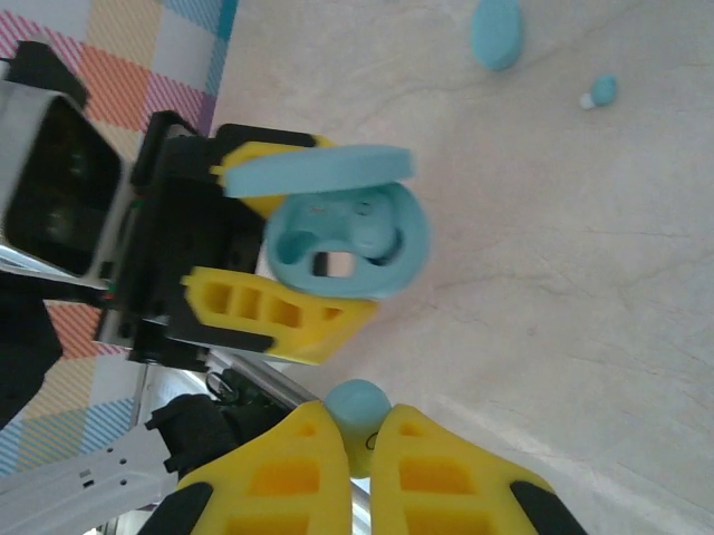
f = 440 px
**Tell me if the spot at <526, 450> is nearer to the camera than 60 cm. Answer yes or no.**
Yes.

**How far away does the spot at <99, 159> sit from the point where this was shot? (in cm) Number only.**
16

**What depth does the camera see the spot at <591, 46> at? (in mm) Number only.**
344

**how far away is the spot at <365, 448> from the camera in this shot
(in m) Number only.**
0.08

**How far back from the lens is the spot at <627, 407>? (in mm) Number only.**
320

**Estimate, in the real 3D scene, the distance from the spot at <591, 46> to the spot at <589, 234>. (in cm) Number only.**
15

